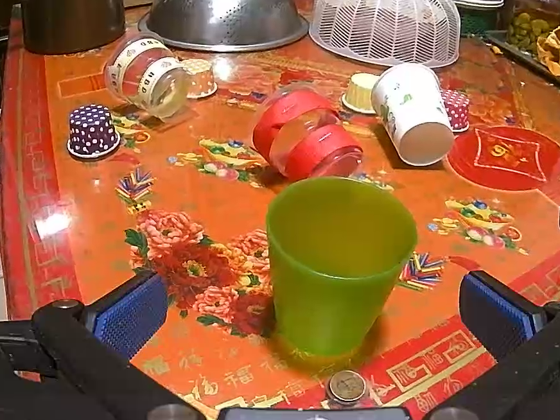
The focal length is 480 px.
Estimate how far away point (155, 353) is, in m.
0.242
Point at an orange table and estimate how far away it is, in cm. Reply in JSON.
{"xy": [69, 212], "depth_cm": 32.2}
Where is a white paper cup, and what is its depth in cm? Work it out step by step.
Pixel: (412, 113)
Endpoints: (396, 64), (428, 166)
Span in pixels = sqrt((428 - 396)^2 + (166 - 64)^2) = 107 px
Actual span ≈ 9.7 cm
Depth = focal length * actual span / span in pixels = 480 * 9.7 / 107 = 43.5 cm
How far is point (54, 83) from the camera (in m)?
0.483
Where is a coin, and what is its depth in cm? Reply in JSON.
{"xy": [346, 387], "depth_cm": 23.4}
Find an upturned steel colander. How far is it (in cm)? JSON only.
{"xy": [223, 10], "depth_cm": 59.2}
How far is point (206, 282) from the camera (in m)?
0.290
